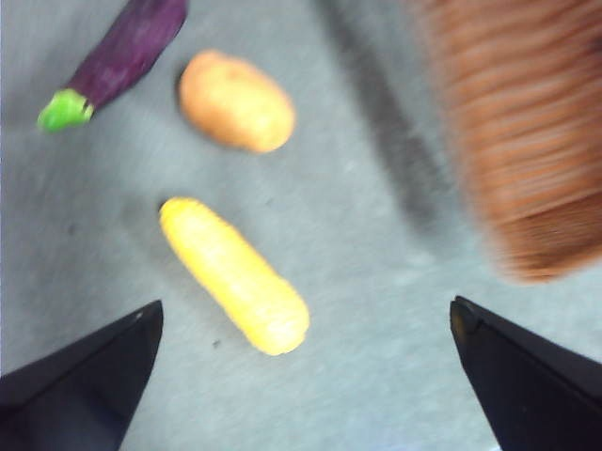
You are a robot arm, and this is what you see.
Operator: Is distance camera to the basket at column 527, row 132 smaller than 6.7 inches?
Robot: no
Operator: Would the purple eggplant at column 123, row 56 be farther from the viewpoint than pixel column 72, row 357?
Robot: yes
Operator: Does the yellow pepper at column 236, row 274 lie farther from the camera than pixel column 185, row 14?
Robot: no
